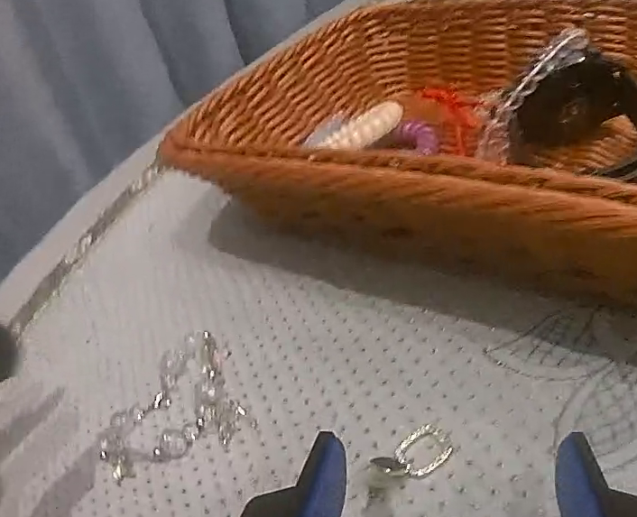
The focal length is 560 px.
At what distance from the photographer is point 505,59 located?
29.2 centimetres

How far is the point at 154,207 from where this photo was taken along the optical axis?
1.223 feet

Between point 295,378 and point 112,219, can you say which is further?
point 112,219

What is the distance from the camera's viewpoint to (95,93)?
0.65 meters

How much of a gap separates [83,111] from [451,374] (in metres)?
0.64

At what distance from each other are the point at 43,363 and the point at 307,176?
0.637 feet

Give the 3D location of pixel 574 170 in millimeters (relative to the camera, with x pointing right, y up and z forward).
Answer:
(101, 38, 205)

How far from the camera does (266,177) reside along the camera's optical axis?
19.5cm

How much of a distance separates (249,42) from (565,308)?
30.77 inches

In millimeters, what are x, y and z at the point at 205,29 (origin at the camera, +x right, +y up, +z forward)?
(-177, 328, 749)

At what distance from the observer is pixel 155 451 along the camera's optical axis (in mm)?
194

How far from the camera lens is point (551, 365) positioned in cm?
15.9

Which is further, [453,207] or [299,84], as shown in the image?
[299,84]

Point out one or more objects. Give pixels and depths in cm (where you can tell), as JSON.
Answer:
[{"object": "black watch", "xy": [592, 108], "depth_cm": 20.3}, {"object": "silver chain bracelet", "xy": [174, 420]}]

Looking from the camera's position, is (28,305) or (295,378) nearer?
(295,378)

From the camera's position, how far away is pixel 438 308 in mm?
198

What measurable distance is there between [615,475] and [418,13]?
0.29 metres

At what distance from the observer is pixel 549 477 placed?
0.13 metres
